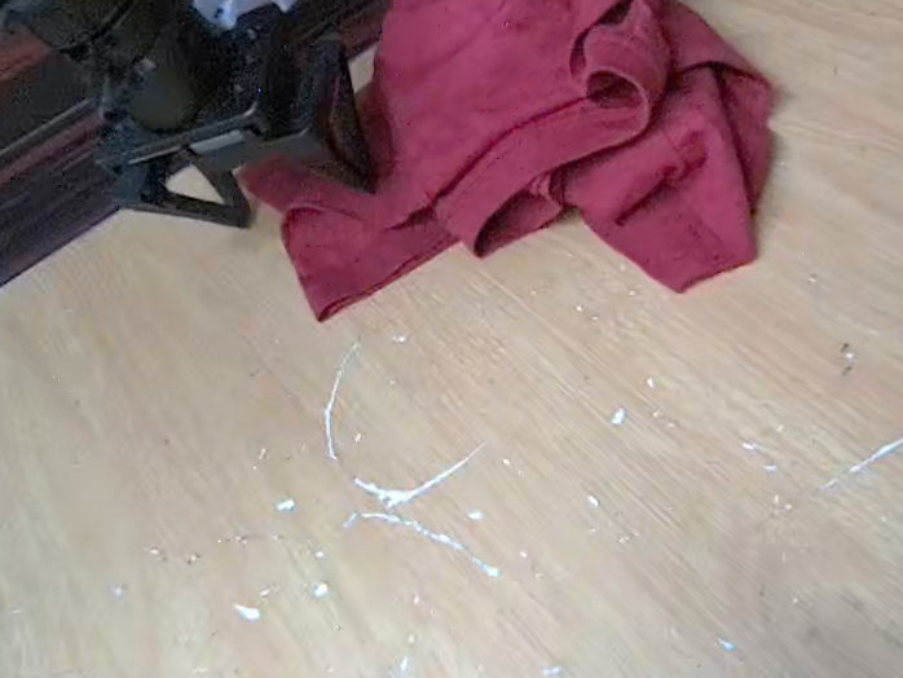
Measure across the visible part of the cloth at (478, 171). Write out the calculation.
True size ≈ 25.0 cm
Edges: (294, 267), (728, 43)
Apparent size = sqrt((728 - 294)^2 + (267 - 43)^2) = 488 px
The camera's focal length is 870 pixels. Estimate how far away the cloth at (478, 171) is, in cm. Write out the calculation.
Distance from the camera = focal length * true size / apparent size = 870 * 25.0 / 488 = 44.6 cm
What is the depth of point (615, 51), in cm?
39.7
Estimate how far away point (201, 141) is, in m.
0.41
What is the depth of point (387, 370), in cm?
41.0
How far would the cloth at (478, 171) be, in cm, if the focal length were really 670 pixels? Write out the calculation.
Distance from the camera = focal length * true size / apparent size = 670 * 25.0 / 488 = 34.3 cm
